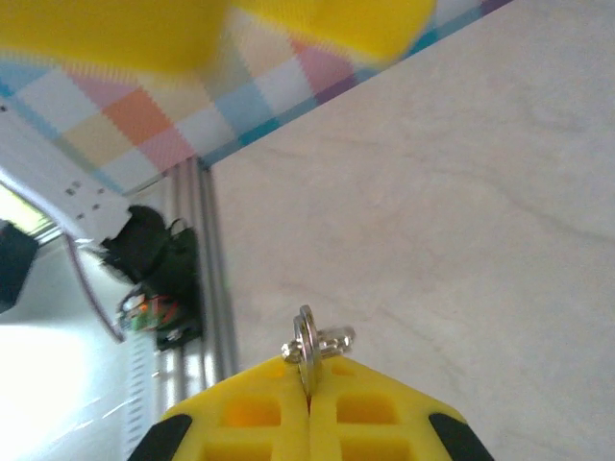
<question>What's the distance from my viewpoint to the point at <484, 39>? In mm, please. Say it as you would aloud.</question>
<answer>Six hundred three millimetres</answer>
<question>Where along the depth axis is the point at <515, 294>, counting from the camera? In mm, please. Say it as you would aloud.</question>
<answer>Three hundred fifty-two millimetres</answer>
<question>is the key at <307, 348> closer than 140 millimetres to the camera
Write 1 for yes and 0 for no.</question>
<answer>1</answer>
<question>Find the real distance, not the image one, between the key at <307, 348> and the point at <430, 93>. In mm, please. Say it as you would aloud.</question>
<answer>Five hundred eighty-eight millimetres</answer>
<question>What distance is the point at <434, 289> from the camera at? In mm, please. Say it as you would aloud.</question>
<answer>Three hundred eighty-seven millimetres</answer>
